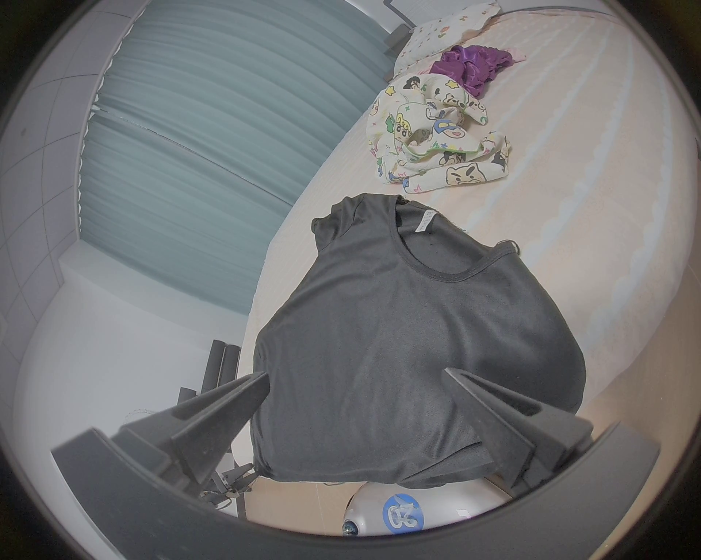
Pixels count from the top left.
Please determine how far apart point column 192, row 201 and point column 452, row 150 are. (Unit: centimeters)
205.0 cm
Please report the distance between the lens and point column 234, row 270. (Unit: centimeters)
198.0 cm
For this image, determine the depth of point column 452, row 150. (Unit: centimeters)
18.2 cm
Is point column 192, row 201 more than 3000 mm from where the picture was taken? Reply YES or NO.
NO
